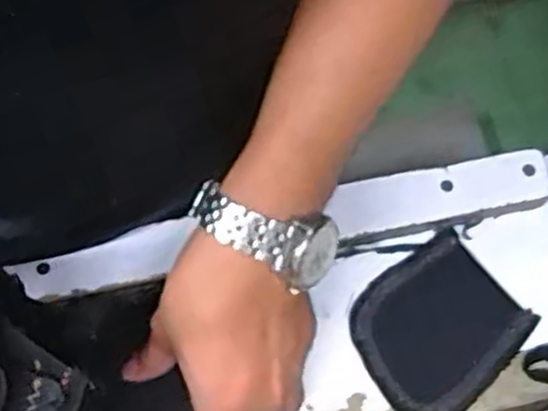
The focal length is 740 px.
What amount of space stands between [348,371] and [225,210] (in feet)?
0.541

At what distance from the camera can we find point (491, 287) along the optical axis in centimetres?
47.8

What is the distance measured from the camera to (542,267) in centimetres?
48.6

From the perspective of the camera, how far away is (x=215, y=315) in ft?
1.186

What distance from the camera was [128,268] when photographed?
465mm

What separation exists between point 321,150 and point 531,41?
1.565 m

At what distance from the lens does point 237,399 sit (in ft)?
1.239

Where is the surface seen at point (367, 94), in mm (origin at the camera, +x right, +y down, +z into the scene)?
(44, -51, 351)

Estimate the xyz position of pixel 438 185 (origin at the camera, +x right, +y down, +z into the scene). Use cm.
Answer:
(10.8, -1.2, 48.8)

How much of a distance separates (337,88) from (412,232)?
169 mm

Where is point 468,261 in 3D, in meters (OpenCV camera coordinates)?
(0.127, 0.037, 0.484)

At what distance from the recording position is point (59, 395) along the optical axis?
315 mm

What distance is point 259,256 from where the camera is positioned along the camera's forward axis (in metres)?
0.353

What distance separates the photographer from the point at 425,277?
48.2 cm

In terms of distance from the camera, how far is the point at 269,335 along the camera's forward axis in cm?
37.5

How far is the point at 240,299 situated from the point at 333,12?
140 mm

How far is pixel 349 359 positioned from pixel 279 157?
0.171 metres

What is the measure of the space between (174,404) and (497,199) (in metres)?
0.245
